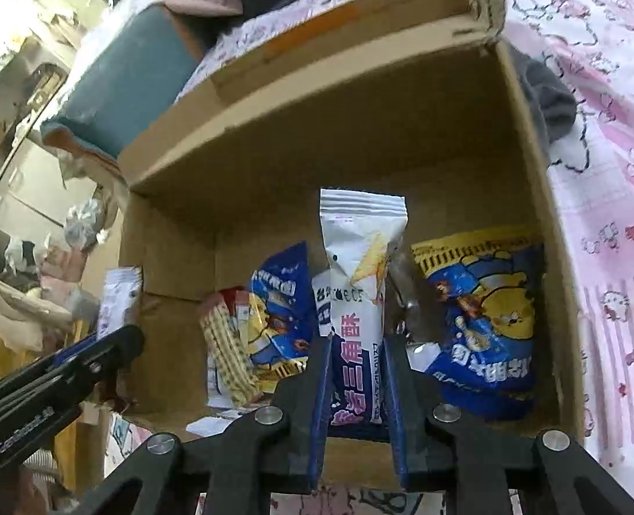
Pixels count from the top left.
Tell me the distance between the large blue-and-yellow bag located at [481, 310] and the open cardboard box located at [313, 101]. (in centimeters)
Answer:
13.7
Is the spot at pixel [188, 198] nearer to the point the photo was taken from than the open cardboard box located at [313, 101]?
Answer:
No
Can you tell me which is farther away, the spot at pixel [92, 283] or the large blue-and-yellow bag located at [481, 310]?
Answer:
spot at pixel [92, 283]
distance from camera to the spot at pixel [305, 416] (centimeters)?
Answer:
8.0
Range to the spot at pixel [157, 36] (centimeters)?
Answer:
63.2
Work out whether the spot at pixel [263, 436] or the spot at pixel [99, 94] is the more distant one.
Answer:
spot at pixel [99, 94]
If you stretched a string from the spot at pixel [188, 198] straight to the spot at pixel [495, 231], how long would it be (centimeters)?
Answer:
23.3
